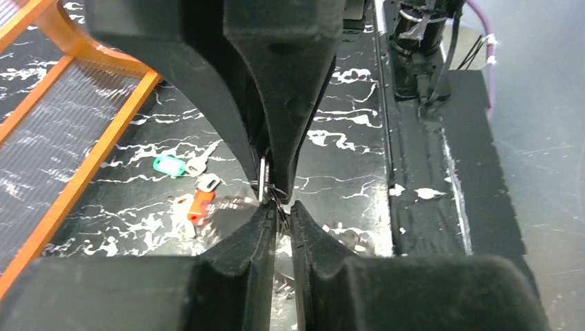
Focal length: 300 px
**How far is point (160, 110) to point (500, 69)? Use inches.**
They're about 18.6 in apart.

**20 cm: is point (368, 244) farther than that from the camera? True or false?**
True.

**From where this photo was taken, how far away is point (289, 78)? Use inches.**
Point (289, 78) sits about 2.9 in away.

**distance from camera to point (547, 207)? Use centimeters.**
That's 30.8 cm.

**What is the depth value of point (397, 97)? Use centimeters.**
Depth: 38.9 cm.

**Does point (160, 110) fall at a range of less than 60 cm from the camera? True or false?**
True.

